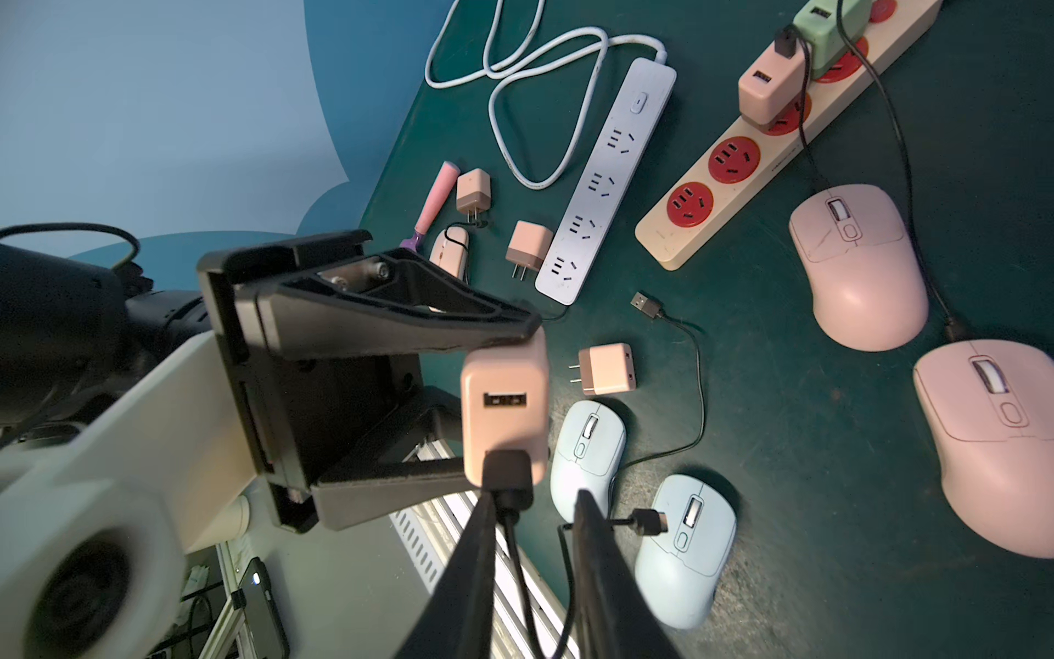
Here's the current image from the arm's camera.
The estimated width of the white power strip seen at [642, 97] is 0.044 meters.
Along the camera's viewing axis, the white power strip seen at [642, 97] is 0.348 meters out.
